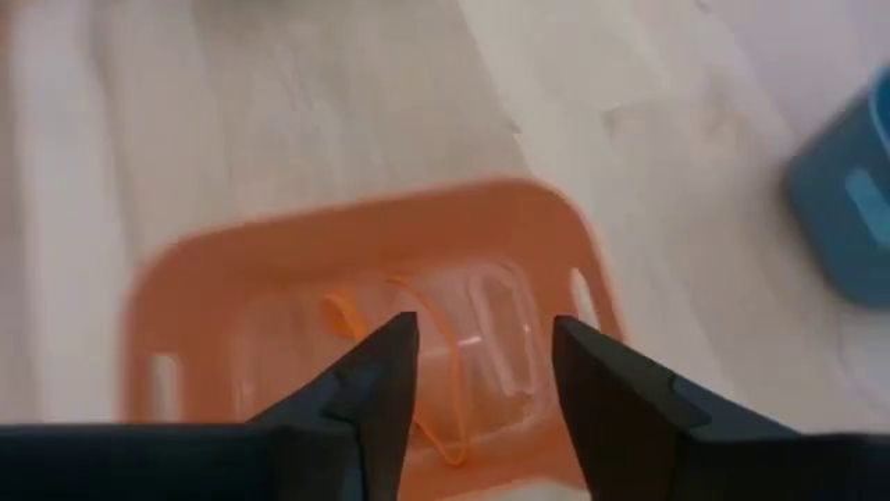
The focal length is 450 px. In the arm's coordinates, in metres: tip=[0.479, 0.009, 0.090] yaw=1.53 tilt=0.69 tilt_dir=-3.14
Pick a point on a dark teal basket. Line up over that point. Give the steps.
Dark teal basket: at (839, 174)
Where the gripper would land: (479, 362)
Gap right in the picture: about 0.150 m
Gap up in the picture: about 0.073 m
Picture right, in the arm's axes = (cos(yaw), sin(yaw)) = (cos(1.53), sin(1.53)) = (0.041, 0.999)
Picture up, in the arm's axes = (-sin(yaw), cos(yaw)) = (-0.999, 0.041)
Move = gap right * picture right + gap up * picture up = 0.150 * (0.041, 0.999) + 0.073 * (-0.999, 0.041) = (-0.067, 0.153) m
Goal = tip + move = (0.479, 0.009) + (-0.067, 0.153) = (0.412, 0.162) m
Distance to move = sqrt((-0.067)^2 + 0.153^2) = 0.167 m
Lined up to begin with (within 0.02 m)? 0.167 >= 0.02, so no
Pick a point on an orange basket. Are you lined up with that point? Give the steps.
Orange basket: at (264, 294)
Where the gripper would land: (479, 362)
Gap right in the picture: about -0.092 m
Gap up in the picture: about 0.027 m
Picture right, in the arm's axes = (cos(yaw), sin(yaw)) = (cos(1.53), sin(1.53)) = (0.041, 0.999)
Picture up, in the arm's axes = (-sin(yaw), cos(yaw)) = (-0.999, 0.041)
Move = gap right * picture right + gap up * picture up = -0.092 * (0.041, 0.999) + 0.027 * (-0.999, 0.041) = (-0.031, -0.091) m
Goal = tip + move = (0.479, 0.009) + (-0.031, -0.091) = (0.448, -0.082) m
Distance to move = sqrt((-0.031)^2 + (-0.091)^2) = 0.096 m
Lined up (within 0.02 m)? 0.096 >= 0.02, so no
